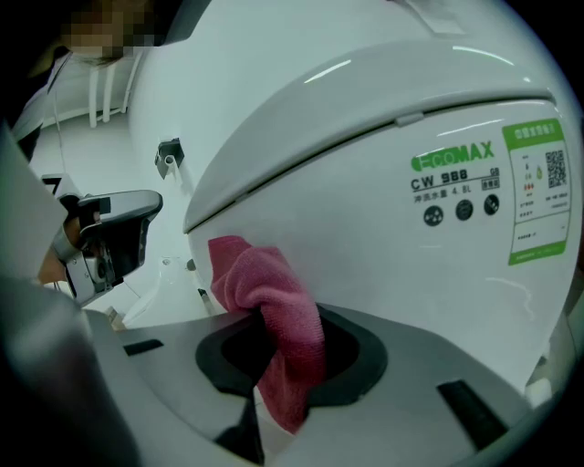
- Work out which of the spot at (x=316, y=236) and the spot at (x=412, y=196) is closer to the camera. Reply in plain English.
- Of the spot at (x=316, y=236) and the spot at (x=412, y=196), nearest the camera position is the spot at (x=412, y=196).
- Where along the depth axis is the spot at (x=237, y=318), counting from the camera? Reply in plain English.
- The depth of the spot at (x=237, y=318) is 7.3 cm.
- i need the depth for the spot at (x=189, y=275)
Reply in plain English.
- The scene depth at the spot at (x=189, y=275) is 82.9 cm.
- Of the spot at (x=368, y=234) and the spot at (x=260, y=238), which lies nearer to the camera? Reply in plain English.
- Checking the spot at (x=368, y=234) against the spot at (x=260, y=238), the one with less depth is the spot at (x=368, y=234).
